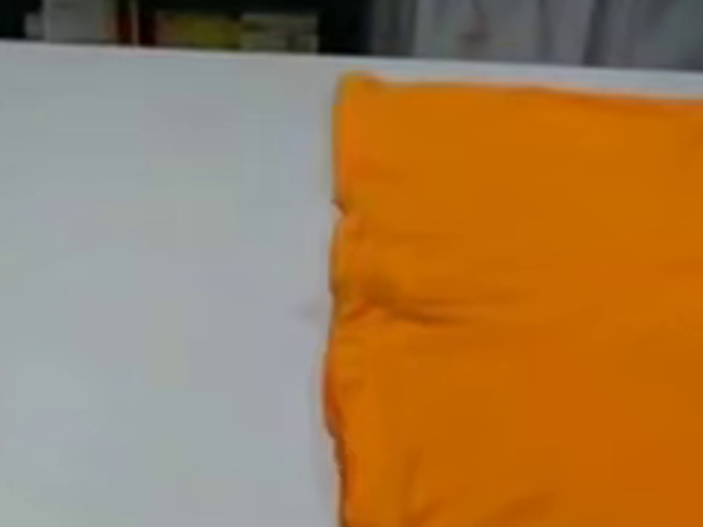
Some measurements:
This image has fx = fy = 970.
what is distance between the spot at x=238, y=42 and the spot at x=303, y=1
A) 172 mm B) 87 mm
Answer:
A
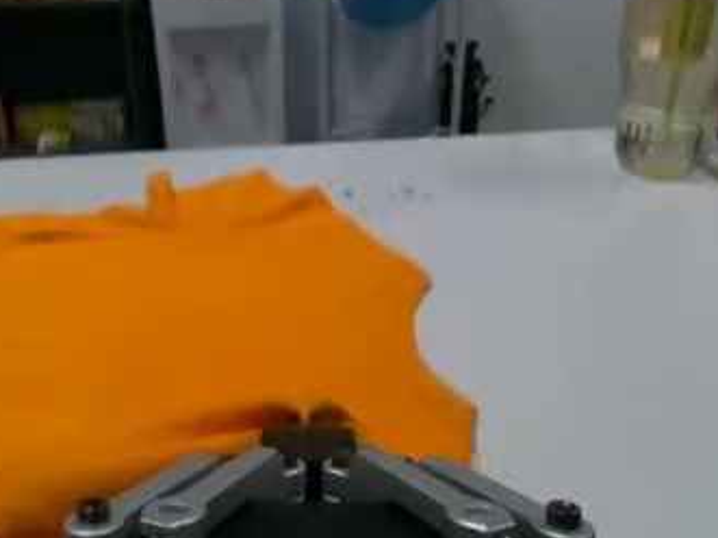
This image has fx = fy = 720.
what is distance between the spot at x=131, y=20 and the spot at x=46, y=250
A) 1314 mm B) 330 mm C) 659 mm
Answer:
A
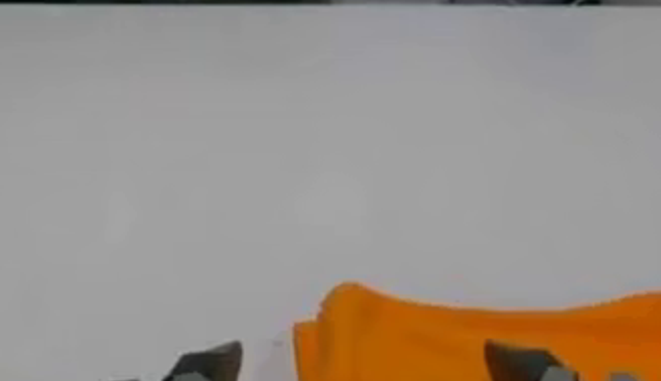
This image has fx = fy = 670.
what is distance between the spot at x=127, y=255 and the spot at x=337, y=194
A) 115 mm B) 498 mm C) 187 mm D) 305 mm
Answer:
A
